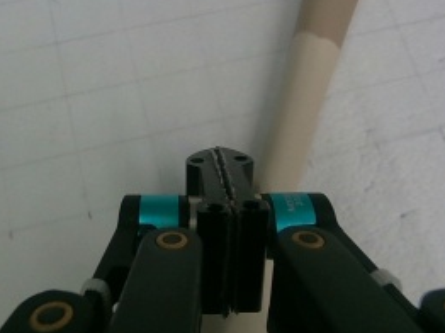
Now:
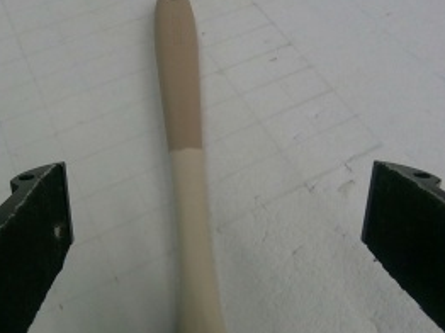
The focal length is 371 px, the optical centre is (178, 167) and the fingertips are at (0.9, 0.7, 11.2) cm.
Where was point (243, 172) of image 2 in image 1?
[360, 92]
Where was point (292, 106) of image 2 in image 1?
out of view
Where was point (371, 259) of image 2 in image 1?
out of view
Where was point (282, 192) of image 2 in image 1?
[406, 133]
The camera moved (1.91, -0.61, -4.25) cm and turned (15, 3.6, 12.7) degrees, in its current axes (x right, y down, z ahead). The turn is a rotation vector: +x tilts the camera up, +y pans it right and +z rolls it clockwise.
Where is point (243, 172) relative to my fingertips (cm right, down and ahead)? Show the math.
In image 1: (360, 92)
Lens distortion: small
With the camera's turn undone = (360, 92) rotated by (-15, -3.6, -12.7) degrees = (318, 157)
Disparity in x = 318 - 243 = 75 px
Pixels from centre = 318 - 178 = 140 px
Depth = (focal length * move right - pixels from centre * move ahead) / disparity = (371 * 1.91 - 140 * (-4.25)) / 75 = (708.61 - (-595)) / 75 = 1303.61 / 75 = 17.4 cm
Right of the camera = (x - centre x) * depth / focal length = (243 - 178) * 17.4 / 371 = 3.0 cm
Down from the camera = (y - centre y) * depth / focal length = (172 - 167) * 17.4 / 371 = 0.2 cm
From the fingertips = (right, down, depth) - fingertips = (3.0, 0.2, 17.4) - (0.9, 0.7, 11.2) = (2.1, -0.5, 6.2) cm
Between the fingers? no
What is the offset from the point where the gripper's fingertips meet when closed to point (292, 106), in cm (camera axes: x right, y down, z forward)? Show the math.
In image 1: out of view, so can't triangulate
Estimated depth ≈ 19.4 cm
Right of the camera = (x - centre x) * depth / focal length = (292 - 178) * 19.4 / 371 = 6.0 cm
Down from the camera = (y - centre y) * depth / focal length = (106 - 167) * 19.4 / 371 = -3.2 cm
From the fingertips = (right, down, depth) - fingertips = (6.0, -3.2, 19.4) - (0.9, 0.7, 11.2) = (5.1, -3.9, 8.2) cm
Between the fingers? no
